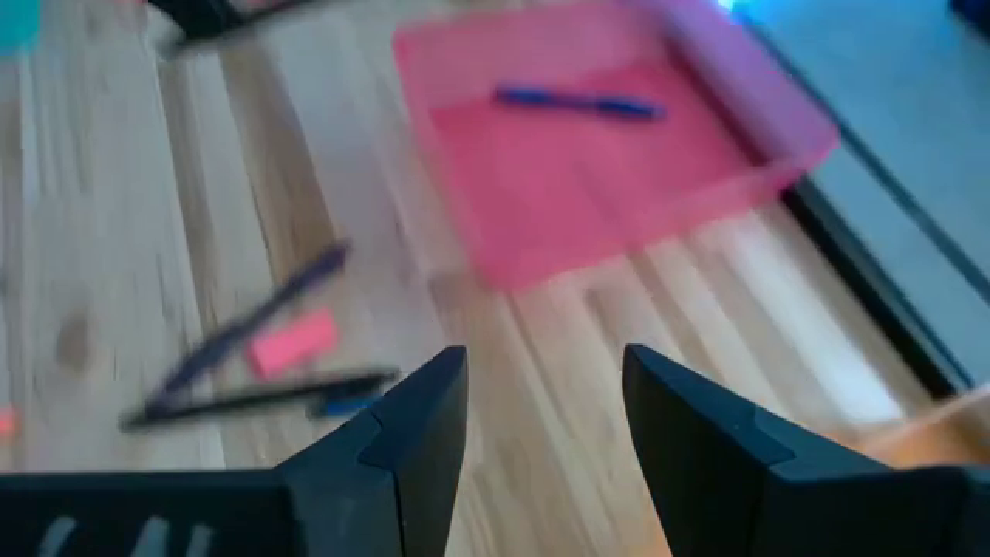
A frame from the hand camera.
Is the blue pen at x=613, y=105 at a distance of less than 17 centimetres from the tips of the gripper fingers? True or false? False.
Quick sanity check: is the pink eraser at x=294, y=345 closer than 54 centimetres to the end effector tips? True or false? True.
